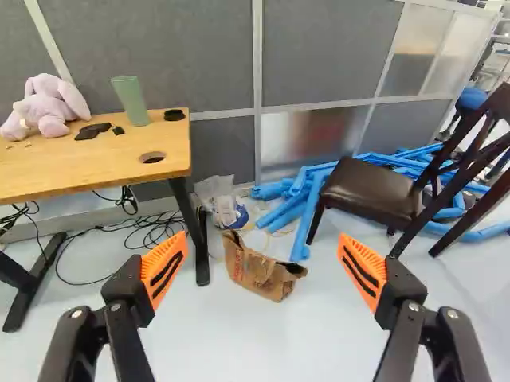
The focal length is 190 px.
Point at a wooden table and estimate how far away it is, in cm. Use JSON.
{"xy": [80, 173], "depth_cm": 51.4}
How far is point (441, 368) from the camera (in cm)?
8.9
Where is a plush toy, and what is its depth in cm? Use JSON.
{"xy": [49, 107], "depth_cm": 67.6}
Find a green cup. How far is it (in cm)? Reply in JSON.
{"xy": [131, 99], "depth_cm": 70.2}
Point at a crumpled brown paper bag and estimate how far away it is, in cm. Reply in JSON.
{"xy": [260, 266], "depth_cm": 81.5}
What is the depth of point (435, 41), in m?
1.141
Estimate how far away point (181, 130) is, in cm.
73.7
